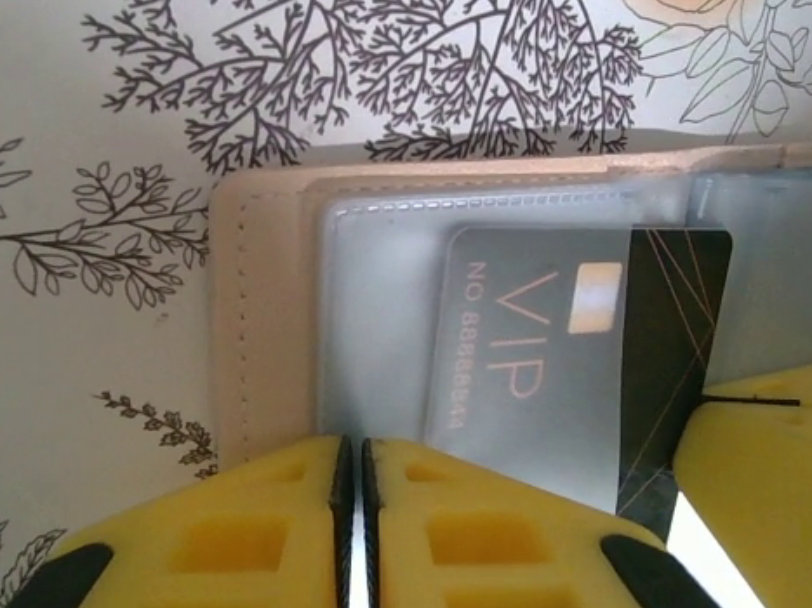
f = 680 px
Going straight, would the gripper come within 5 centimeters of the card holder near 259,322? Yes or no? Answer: Yes.
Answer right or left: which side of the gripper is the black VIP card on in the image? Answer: Right.
